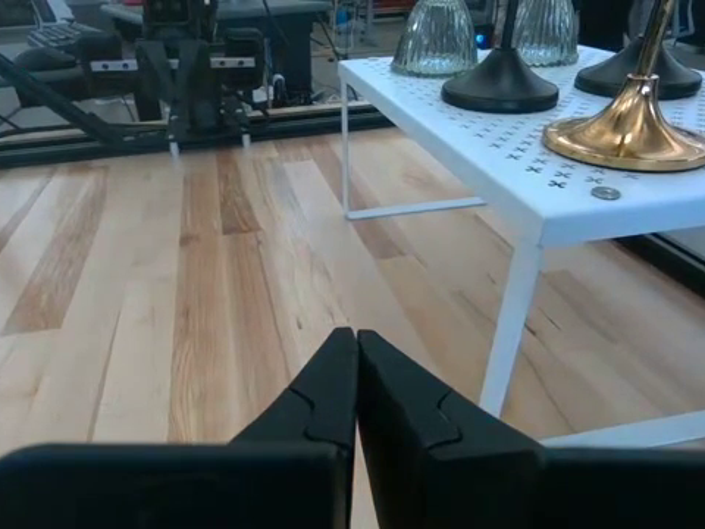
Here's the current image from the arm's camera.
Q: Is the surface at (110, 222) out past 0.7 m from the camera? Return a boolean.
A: False
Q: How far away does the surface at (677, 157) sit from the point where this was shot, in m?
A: 0.203 m.
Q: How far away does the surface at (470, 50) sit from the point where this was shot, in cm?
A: The surface at (470, 50) sits about 36.6 cm away.
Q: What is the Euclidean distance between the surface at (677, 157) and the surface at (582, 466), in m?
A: Best guess: 0.209 m.
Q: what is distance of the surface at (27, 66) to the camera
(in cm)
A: Looks like 87.2 cm.
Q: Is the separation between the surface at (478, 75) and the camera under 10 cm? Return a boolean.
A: False
